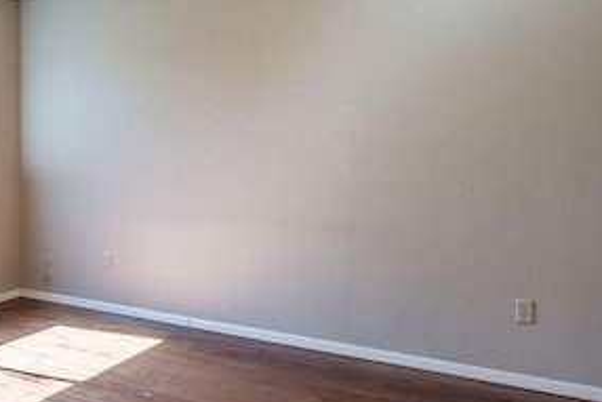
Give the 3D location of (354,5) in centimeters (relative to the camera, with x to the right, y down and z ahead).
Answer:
(28, -110, 345)

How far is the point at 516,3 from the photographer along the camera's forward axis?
321 centimetres

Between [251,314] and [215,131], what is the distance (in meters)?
1.15

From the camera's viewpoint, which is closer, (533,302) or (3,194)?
(533,302)

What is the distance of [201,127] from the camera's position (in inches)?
151

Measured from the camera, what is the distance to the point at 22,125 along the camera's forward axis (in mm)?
4331

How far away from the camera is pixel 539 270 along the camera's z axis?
3299mm

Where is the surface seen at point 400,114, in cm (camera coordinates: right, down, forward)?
(50, -48, 343)

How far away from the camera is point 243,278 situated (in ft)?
12.5

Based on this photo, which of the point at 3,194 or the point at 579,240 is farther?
the point at 3,194

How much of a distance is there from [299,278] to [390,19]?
1.55m

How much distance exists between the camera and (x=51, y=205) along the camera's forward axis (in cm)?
429

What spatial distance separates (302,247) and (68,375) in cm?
149

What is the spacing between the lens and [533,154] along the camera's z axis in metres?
3.26

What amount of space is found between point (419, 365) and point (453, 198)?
90 cm

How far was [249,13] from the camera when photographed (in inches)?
143

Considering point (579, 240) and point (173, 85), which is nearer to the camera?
point (579, 240)

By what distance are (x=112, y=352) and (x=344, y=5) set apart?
2368 millimetres

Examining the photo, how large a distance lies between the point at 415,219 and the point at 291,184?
0.70 metres

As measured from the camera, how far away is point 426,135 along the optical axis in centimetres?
340

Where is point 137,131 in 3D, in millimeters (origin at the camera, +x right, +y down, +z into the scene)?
(-1123, -475, 3984)
